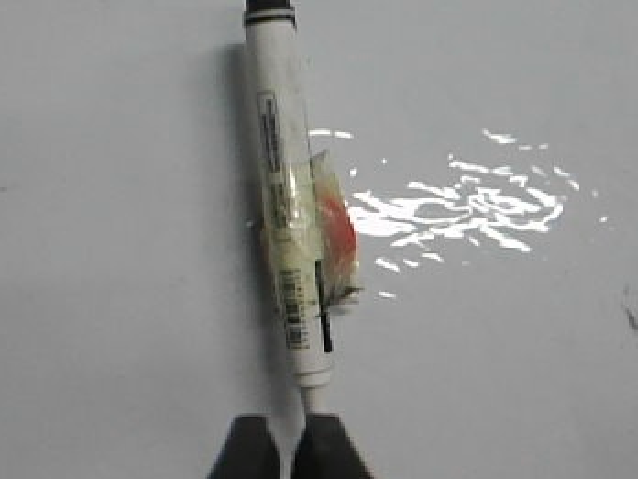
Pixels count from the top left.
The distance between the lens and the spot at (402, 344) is 29.1 centimetres.
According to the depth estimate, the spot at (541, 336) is 29.8 centimetres from the camera.
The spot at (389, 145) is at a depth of 28.7 centimetres.
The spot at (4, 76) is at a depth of 26.7 centimetres.
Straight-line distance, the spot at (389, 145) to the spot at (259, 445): 19.5 centimetres.
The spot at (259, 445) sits 10.1 centimetres from the camera.
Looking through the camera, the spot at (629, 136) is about 29.9 centimetres away.
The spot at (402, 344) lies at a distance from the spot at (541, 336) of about 4.6 centimetres.
